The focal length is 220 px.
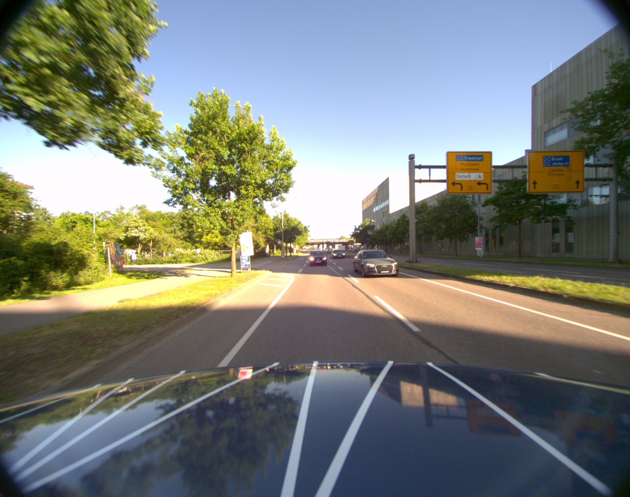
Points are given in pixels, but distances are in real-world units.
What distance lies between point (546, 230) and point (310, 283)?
1280 inches

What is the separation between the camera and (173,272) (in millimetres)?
18359

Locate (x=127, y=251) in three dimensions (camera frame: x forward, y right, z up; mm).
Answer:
(33913, -28954, -102)

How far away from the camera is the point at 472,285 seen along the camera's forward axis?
8609 millimetres

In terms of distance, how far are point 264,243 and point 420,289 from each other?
4566 centimetres

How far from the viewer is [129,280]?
526 inches

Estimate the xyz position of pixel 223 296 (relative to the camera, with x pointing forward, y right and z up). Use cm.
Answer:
(772, -324, -159)

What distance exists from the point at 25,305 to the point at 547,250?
42060 mm

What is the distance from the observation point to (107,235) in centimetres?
3298

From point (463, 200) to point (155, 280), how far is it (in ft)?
120

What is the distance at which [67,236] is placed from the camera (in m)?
12.7

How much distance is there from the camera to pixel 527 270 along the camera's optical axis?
1453 cm

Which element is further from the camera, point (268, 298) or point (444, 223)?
point (444, 223)

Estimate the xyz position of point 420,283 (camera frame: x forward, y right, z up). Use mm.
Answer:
(9724, 4603, -1420)

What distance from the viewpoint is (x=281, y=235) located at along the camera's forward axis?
143 feet

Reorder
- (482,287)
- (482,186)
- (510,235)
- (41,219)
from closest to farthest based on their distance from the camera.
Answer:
(482,287)
(41,219)
(482,186)
(510,235)

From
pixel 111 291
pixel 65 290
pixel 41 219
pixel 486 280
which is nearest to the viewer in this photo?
pixel 486 280

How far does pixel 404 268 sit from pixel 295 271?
7.79 meters

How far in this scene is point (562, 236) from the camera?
986 inches

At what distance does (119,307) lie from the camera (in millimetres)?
6647

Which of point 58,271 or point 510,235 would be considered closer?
point 58,271

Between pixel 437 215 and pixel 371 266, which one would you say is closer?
pixel 371 266

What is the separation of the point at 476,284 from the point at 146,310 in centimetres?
1109
